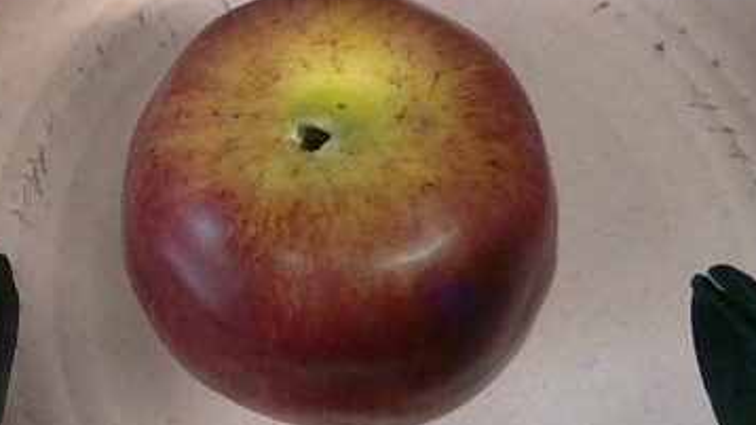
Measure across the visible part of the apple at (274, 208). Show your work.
Real size ≈ 6.9 cm
Opposite edges: (123, 208), (556, 208)
Size in the image = 556 - 123 = 433 px
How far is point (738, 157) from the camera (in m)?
0.201
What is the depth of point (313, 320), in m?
0.119
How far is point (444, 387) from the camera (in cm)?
12.8
